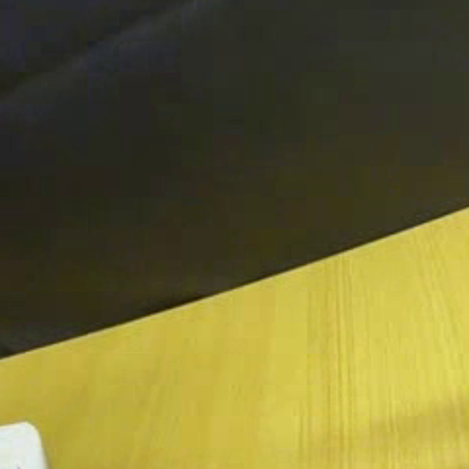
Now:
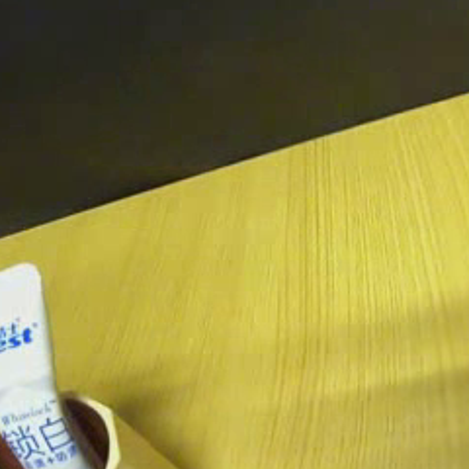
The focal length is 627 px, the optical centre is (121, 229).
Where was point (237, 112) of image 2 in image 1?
[256, 227]
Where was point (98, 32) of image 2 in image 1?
[115, 153]
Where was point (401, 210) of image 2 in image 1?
[425, 325]
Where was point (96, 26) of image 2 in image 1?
[113, 147]
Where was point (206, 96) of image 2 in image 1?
[225, 213]
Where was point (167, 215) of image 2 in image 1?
[189, 332]
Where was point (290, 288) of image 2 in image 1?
[315, 410]
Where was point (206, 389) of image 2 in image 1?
out of view
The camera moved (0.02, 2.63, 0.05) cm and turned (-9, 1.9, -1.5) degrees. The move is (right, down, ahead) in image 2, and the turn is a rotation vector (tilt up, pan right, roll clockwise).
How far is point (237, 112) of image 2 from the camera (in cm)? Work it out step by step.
Match in image 1: (256, 227)
Lens distortion: too large to triangulate
Depth by eye ≈ 42.7 cm
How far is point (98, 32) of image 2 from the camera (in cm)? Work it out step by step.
Match in image 1: (115, 153)
Lens distortion: too large to triangulate
Depth by eye ≈ 38.5 cm
